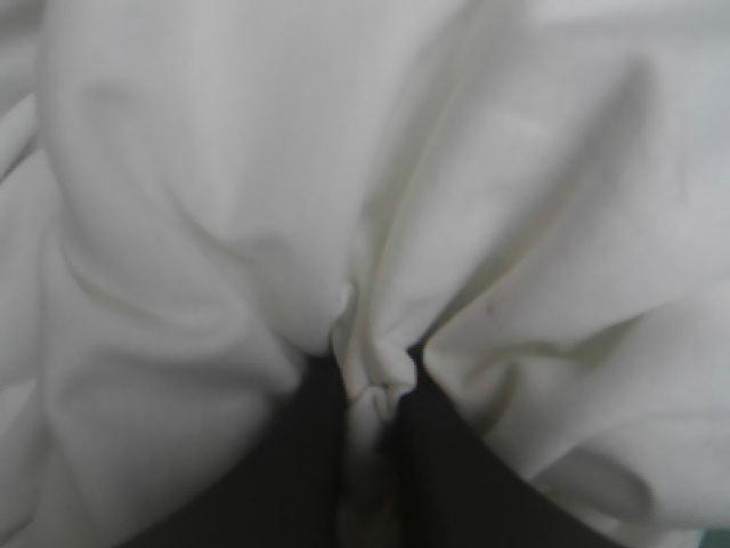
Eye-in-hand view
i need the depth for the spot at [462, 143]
roughly 102 millimetres

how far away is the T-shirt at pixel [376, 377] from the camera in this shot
roughly 105 millimetres

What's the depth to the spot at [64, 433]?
roughly 110 millimetres

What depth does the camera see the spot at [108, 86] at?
roughly 107 millimetres

